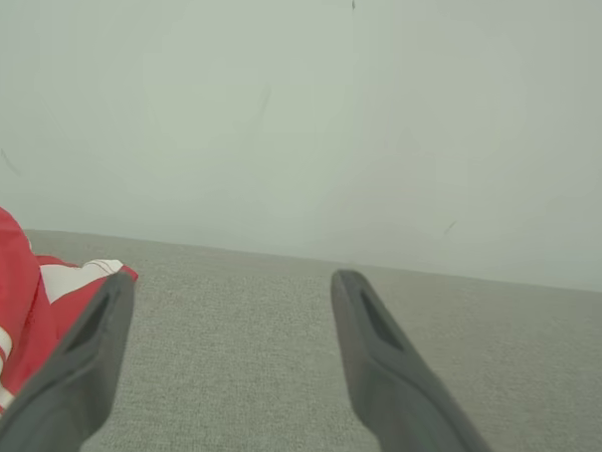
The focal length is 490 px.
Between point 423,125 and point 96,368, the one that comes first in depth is point 96,368.
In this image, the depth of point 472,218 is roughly 66.8 centimeters.
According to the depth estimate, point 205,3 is 54.4 centimeters from the camera.
